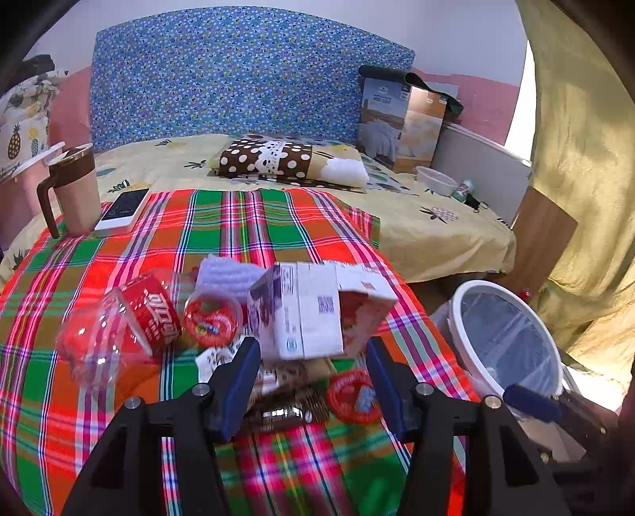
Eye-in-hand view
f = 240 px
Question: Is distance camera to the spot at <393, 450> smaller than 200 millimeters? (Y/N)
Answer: Y

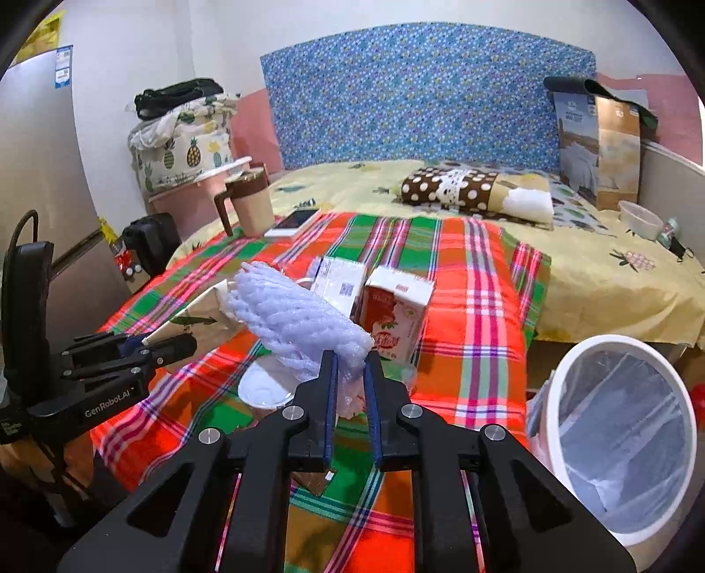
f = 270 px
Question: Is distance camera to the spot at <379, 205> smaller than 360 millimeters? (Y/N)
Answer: N

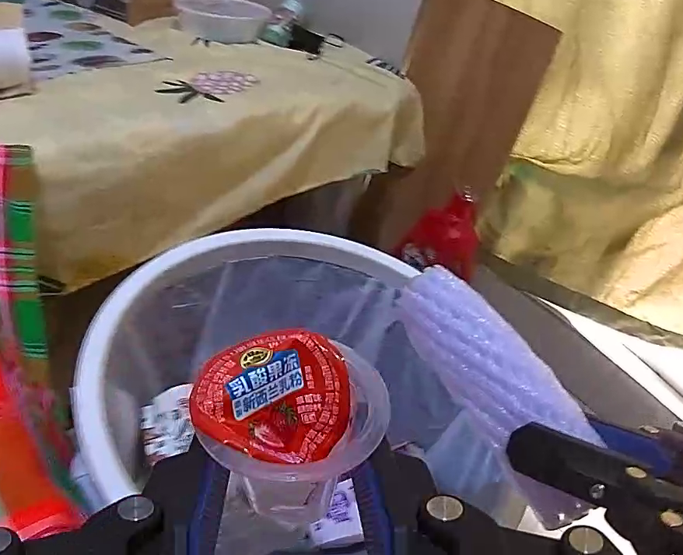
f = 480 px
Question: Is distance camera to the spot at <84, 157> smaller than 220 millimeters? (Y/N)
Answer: N

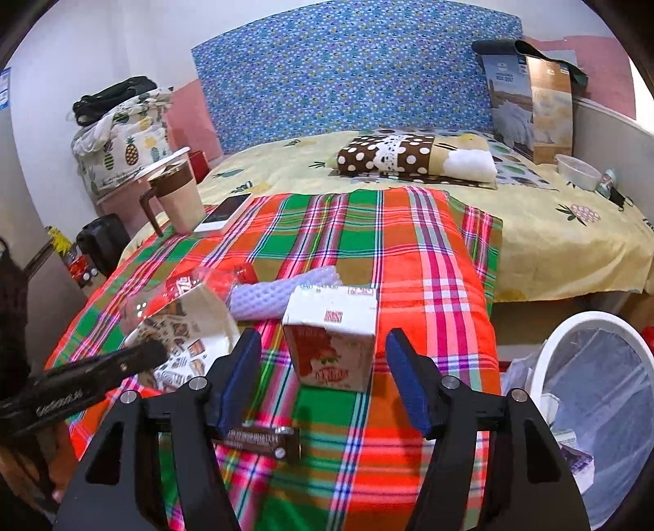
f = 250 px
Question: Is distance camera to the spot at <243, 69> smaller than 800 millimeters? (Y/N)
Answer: N

